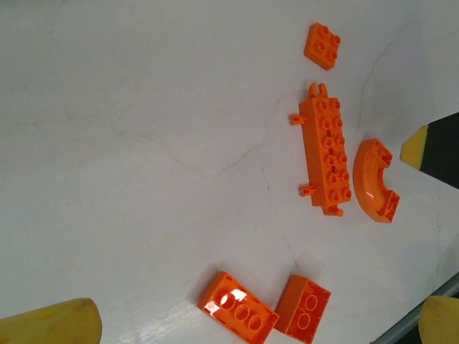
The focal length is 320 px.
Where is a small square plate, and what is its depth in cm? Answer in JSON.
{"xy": [323, 46], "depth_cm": 29.2}
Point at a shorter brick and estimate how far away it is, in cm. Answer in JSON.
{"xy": [302, 308], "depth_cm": 26.5}
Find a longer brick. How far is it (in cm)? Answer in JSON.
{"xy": [236, 308], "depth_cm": 23.9}
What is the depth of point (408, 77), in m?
0.383
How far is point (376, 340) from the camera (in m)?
0.350
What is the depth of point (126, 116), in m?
0.211
